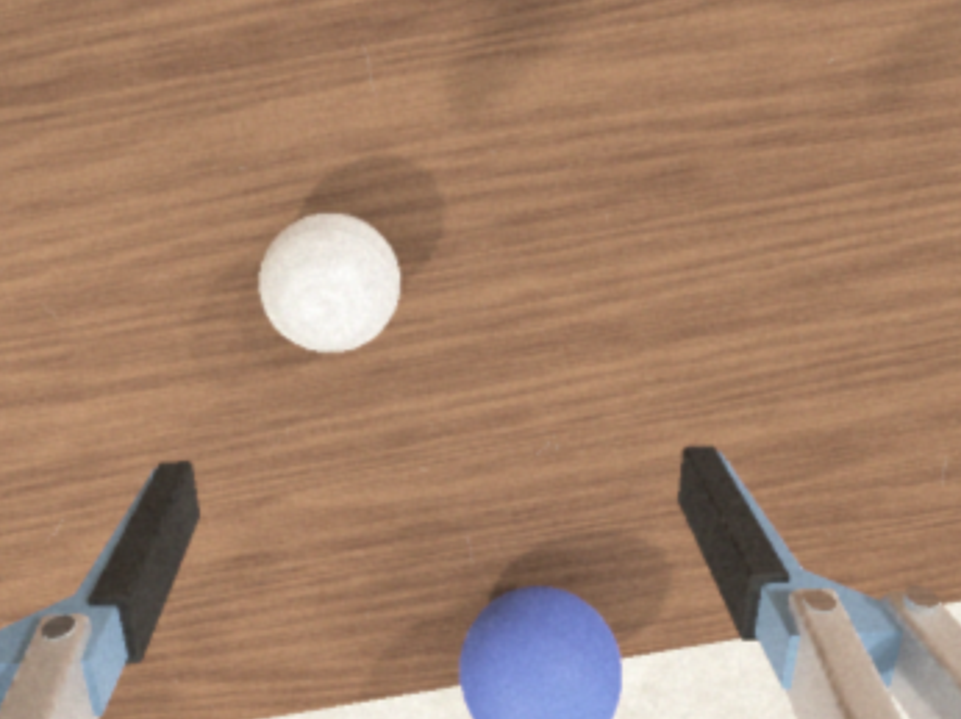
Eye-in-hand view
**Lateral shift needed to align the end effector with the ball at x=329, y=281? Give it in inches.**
Left: 1.1 in

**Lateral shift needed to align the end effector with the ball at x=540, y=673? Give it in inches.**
Right: 1.3 in

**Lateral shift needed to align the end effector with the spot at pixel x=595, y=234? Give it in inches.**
Right: 2.0 in

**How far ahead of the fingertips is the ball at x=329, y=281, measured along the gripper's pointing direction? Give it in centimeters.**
7.1 cm

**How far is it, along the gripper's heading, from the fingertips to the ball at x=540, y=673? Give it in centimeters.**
6.6 cm

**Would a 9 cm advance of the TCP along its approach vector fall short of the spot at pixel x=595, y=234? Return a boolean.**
True

